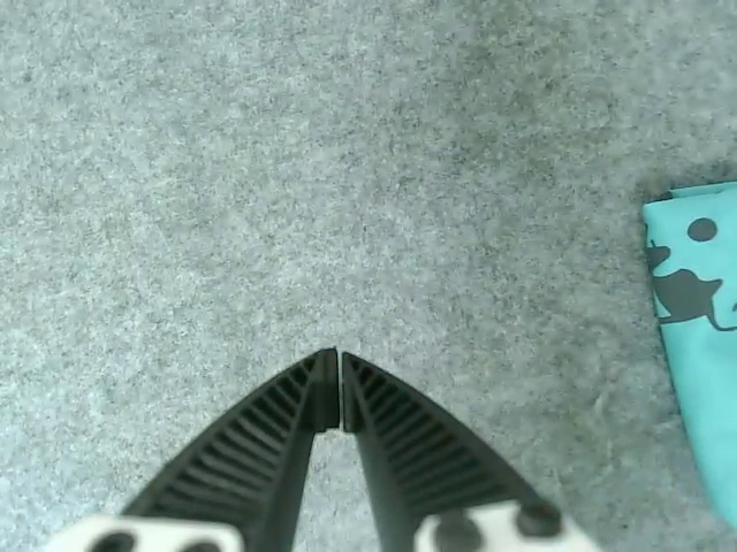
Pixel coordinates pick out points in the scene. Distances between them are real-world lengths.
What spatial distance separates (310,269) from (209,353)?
6.7cm

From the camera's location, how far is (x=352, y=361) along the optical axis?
129 millimetres

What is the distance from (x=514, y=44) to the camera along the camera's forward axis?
24.3cm

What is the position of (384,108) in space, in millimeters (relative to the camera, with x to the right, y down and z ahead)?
(8, -81, 249)

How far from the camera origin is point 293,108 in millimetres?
252

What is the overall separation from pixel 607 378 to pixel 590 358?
0.51 inches

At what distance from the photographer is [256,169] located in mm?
255

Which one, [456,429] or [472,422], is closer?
[456,429]

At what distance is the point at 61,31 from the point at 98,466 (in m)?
0.222

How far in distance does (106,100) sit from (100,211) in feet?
0.179

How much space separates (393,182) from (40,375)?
8.15 inches

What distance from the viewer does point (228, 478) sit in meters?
0.088

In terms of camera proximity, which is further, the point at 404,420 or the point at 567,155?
the point at 567,155

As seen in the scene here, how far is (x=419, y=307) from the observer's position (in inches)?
9.98

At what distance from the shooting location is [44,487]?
27.5 centimetres

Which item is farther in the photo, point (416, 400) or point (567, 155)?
point (567, 155)

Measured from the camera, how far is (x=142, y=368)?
26.6cm

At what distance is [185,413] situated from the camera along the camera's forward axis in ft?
0.871

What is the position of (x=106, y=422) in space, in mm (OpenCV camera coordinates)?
(-134, 75, 269)

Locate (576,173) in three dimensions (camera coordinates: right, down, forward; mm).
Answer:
(98, -49, 244)

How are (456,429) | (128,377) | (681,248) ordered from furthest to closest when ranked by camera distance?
(128,377) > (681,248) > (456,429)

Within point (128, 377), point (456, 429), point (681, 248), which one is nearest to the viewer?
point (456, 429)

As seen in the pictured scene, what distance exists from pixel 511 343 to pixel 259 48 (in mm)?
187
